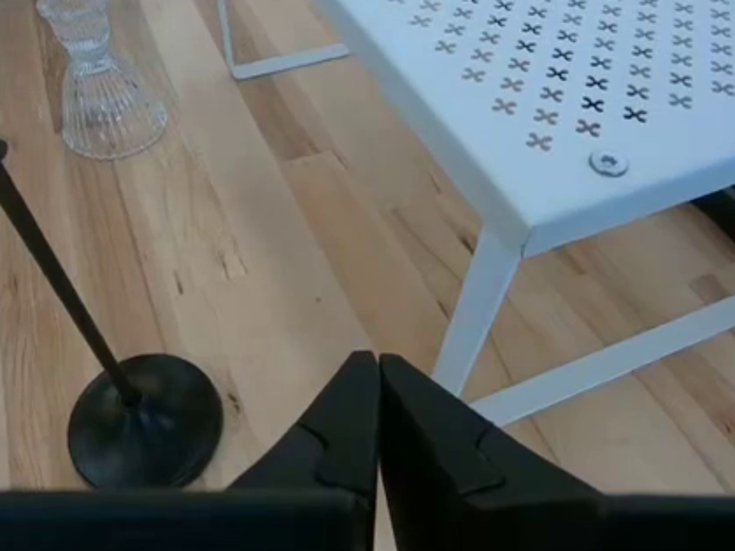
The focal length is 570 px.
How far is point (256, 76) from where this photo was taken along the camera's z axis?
1.373 feet

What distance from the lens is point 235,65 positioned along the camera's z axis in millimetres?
421

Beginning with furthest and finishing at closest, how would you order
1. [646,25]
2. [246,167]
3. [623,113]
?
[246,167] → [646,25] → [623,113]

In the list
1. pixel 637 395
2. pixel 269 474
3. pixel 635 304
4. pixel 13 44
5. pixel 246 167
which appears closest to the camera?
pixel 269 474

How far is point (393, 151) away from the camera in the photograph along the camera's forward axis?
0.376 meters

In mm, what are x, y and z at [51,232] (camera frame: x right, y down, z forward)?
(-183, -25, 316)

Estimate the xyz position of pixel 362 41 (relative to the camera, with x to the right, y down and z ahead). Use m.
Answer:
(-0.002, -0.075, 0.184)

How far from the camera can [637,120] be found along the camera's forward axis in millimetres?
160

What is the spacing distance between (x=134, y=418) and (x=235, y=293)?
0.087 meters

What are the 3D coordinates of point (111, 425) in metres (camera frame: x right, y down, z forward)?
(-0.108, 0.063, 0.232)

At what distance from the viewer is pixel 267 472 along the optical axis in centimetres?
6.0

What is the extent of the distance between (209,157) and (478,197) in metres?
0.256

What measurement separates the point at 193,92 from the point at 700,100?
33.2 centimetres

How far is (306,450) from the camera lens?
0.216ft

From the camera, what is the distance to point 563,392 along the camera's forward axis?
0.911 feet

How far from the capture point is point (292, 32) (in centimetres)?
45.8

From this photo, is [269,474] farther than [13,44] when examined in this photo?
No

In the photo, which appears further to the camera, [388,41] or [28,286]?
[28,286]

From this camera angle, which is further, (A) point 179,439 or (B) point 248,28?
(B) point 248,28

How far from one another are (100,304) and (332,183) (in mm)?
153

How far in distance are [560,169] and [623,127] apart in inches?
1.08

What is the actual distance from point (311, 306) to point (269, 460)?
23.5cm

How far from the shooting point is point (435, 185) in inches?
14.12
